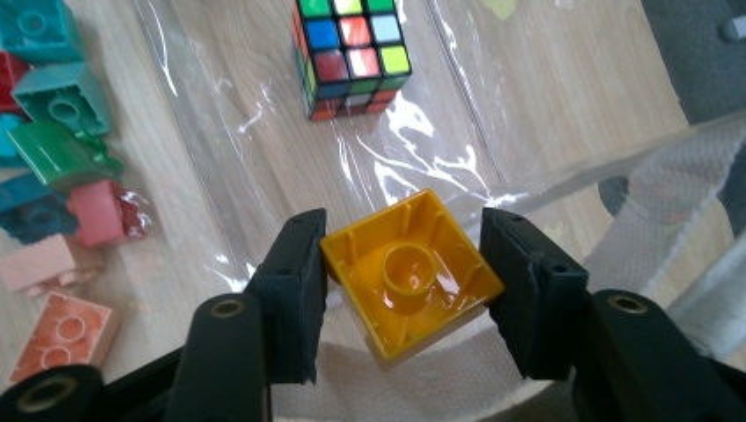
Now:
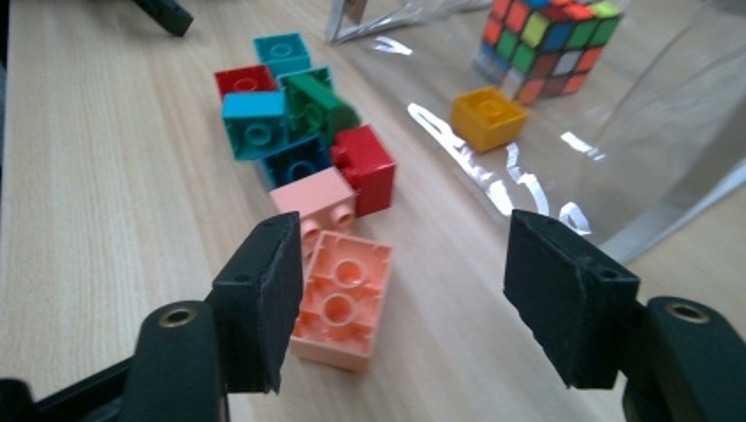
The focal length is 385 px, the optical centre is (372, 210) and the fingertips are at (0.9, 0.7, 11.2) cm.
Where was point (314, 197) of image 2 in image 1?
[37, 268]
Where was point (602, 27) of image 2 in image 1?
[385, 81]
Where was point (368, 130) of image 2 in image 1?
[104, 192]
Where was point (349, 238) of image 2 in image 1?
[72, 300]
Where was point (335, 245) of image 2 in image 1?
[60, 304]
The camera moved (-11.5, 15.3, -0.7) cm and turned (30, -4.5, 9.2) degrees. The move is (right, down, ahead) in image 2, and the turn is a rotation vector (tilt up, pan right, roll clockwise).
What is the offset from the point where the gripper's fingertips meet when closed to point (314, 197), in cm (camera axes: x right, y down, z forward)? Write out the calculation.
In image 1: (37, 268)
Lens distortion: small
Without the rotation = (37, 268) rotated by (-30, 4.5, -9.2) degrees = (32, 573)
Parallax in y = 573 - 197 = 376 px
Pixels from centre = 573 - 210 = 363 px
Depth = (focal length · move down - pixels from centre · move ahead) / parallax = (385 · 15.3 - 363 · (-0.7)) / 376 = (5890.5 - (-254.1)) / 376 = 6144.6 / 376 = 16.3 cm
Right of the camera = (x - centre x) · depth / focal length = (314 - 372) · 16.3 / 385 = -2.5 cm
Down from the camera = (y - centre y) · depth / focal length = (197 - 210) · 16.3 / 385 = -0.6 cm
Offset = (right, down, depth) - fingertips = (-2.5, -0.6, 16.3) - (0.9, 0.7, 11.2) = (-3.4, -1.3, 5.1) cm
Would closing now pinch that exact spot? no
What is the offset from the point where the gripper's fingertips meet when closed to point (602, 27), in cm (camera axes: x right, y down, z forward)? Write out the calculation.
In image 1: (385, 81)
Lens distortion: small
Without the rotation = (385, 81) rotated by (-30, 4.5, -9.2) degrees = (411, 284)
Parallax in y = 284 - 27 = 257 px
Pixels from centre = 284 - 210 = 74 px
Depth = (focal length · move down - pixels from centre · move ahead) / parallax = (385 · 15.3 - 74 · (-0.7)) / 257 = (5890.5 - (-51.8)) / 257 = 5942.3 / 257 = 23.1 cm
Right of the camera ≈ 14.0 cm
Down from the camera ≈ -11.2 cm
Offset = (right, down, depth) - fingertips = (14.0, -11.2, 23.1) - (0.9, 0.7, 11.2) = (13.1, -11.9, 11.9) cm
Would closing now pinch that exact spot? no
